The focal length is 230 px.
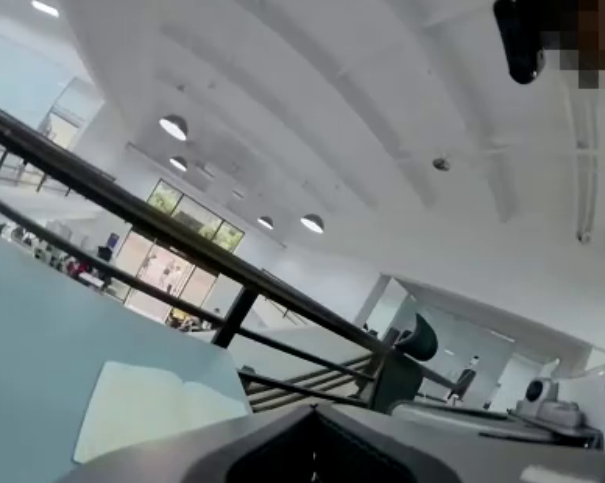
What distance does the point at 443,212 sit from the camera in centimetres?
404.1

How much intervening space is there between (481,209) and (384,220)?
6.519 ft

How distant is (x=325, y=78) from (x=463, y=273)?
3523 mm

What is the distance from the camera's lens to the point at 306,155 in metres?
4.779

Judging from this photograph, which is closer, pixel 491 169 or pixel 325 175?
pixel 491 169

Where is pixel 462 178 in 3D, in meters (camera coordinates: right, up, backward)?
(2.363, 1.041, -3.150)

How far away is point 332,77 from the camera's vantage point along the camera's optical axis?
2.978 metres

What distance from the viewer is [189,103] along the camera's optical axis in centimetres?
460.0

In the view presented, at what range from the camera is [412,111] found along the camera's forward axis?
284.4 centimetres

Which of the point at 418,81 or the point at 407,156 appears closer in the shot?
the point at 418,81

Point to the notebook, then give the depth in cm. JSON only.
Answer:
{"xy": [152, 407], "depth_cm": 25.9}

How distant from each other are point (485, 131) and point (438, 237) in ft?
6.866

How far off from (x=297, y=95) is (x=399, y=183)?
7.468 feet

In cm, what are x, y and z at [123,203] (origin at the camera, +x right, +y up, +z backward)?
(-50.7, 12.8, -59.8)

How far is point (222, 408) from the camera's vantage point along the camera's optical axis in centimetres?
35.4

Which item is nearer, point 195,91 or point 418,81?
point 418,81

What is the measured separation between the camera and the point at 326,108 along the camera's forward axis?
141.89 inches

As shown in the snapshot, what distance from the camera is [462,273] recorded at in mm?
3323
